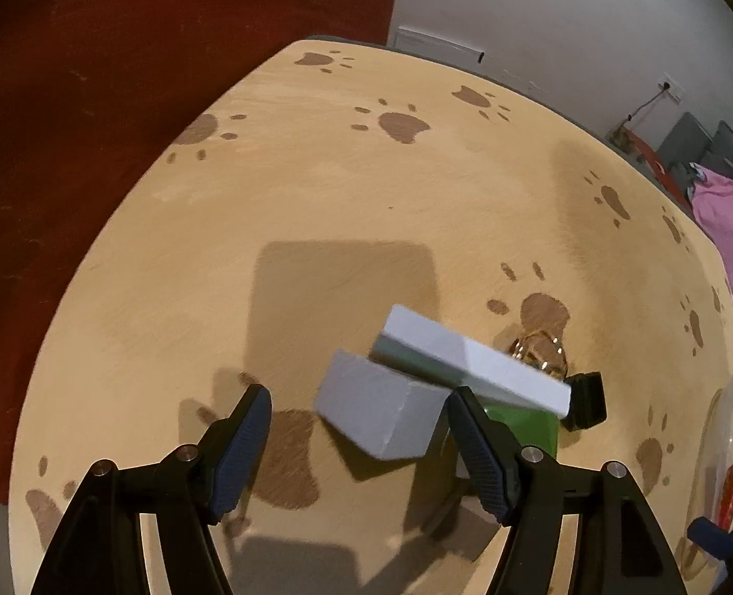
**Question:** How far from the camera would you say the long white box at (475,364) is, in inches?
**Answer:** approx. 4.5 inches

**Question:** How far from the camera would you say the green-topped box at (527,423) is, in inches?
**Answer:** approx. 4.2 inches

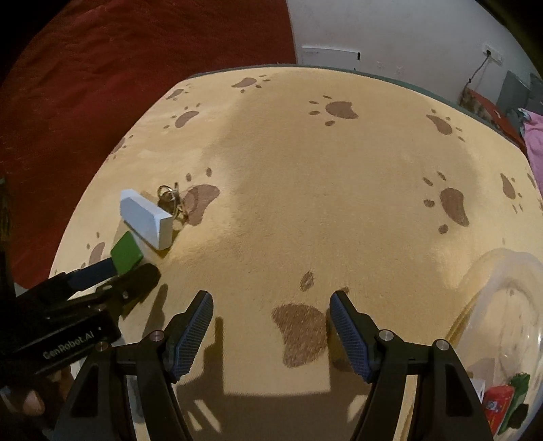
**Question:** How far from the camera would you say the green block at (126,253) is, in inches?
**Answer:** approx. 5.5 inches

**Question:** How far from the camera would you say the surface at (417,351) is, in inches?
**Answer:** approx. 2.5 inches

